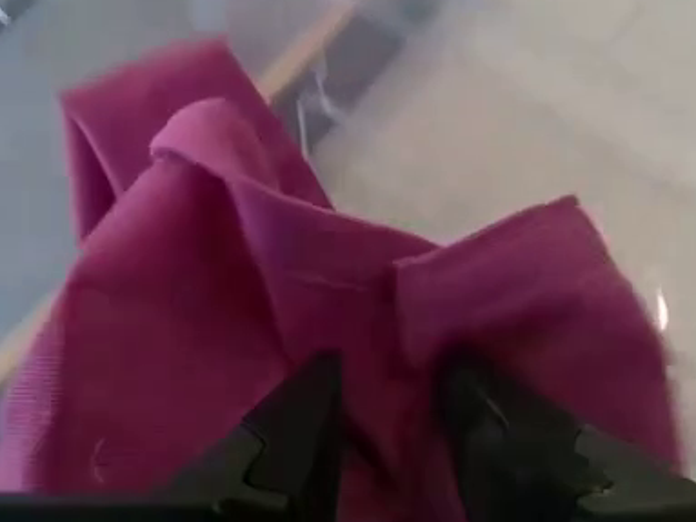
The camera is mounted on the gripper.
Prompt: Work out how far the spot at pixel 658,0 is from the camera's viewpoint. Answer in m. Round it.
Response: 0.27m.

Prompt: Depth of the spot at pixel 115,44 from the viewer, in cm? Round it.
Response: 30cm.

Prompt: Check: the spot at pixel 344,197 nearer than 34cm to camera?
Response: Yes.

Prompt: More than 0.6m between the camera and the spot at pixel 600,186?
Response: No.

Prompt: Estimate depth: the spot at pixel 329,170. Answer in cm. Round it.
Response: 26cm.

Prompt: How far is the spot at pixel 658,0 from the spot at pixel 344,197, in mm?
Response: 169mm.

